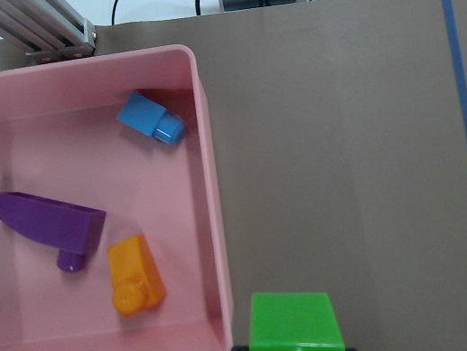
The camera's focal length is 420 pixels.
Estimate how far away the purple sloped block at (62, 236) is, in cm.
37.6
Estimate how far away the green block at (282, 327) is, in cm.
15.0
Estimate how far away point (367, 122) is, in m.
0.420
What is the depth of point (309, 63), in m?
0.432
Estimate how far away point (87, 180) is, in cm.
42.2
